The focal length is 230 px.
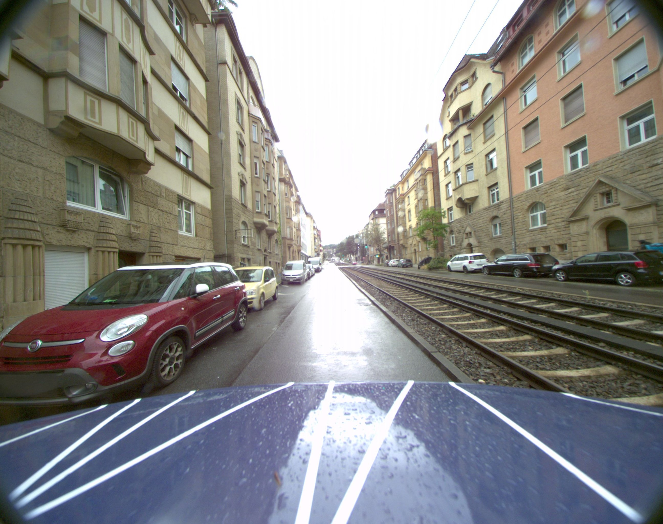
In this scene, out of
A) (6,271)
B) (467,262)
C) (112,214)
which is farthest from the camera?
(467,262)

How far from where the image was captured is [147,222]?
8.75 metres

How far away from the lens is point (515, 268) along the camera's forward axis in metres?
14.4

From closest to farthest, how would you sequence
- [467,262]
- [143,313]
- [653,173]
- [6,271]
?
1. [143,313]
2. [6,271]
3. [653,173]
4. [467,262]

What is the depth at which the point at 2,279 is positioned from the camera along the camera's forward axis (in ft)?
15.7

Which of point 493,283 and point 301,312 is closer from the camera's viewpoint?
point 301,312

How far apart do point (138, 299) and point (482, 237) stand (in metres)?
28.6

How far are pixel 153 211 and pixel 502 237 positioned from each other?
1039 inches

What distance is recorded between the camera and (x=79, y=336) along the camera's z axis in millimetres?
2573

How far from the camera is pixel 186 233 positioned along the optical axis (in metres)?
11.5

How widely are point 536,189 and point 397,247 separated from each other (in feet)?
130

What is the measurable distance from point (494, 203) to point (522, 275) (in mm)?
12113

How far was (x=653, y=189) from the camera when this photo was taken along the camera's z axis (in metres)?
11.6

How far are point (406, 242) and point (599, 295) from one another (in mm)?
41718

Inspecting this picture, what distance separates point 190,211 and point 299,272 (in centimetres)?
830

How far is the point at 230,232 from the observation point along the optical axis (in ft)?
53.6

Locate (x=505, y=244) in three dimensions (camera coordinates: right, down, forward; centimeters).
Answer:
(1610, -189, 2175)

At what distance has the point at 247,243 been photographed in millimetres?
19360

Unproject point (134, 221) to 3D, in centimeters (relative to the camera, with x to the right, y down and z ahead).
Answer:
(-692, -150, 812)

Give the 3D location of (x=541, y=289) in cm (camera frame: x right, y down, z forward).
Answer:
(925, 110, 1033)

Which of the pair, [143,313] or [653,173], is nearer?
[143,313]

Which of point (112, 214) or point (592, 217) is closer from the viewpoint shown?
point (112, 214)

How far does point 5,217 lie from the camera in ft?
16.0
